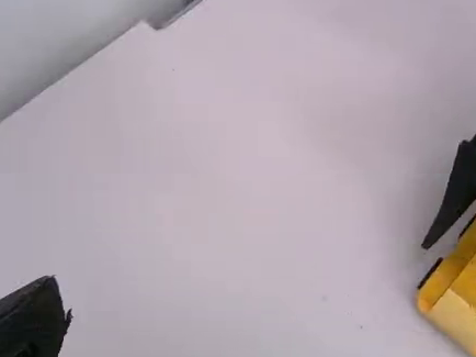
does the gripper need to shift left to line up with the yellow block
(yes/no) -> no
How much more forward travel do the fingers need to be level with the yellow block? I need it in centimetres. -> 12.0 cm
